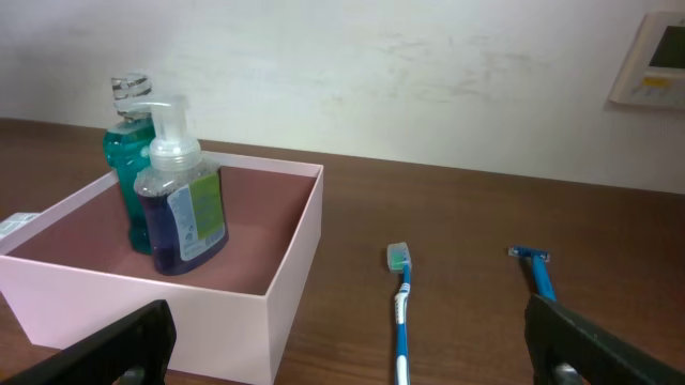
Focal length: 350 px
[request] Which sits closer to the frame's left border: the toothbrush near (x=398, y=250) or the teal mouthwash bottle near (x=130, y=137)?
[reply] the teal mouthwash bottle
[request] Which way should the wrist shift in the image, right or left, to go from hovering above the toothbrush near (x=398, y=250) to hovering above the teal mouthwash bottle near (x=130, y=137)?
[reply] left
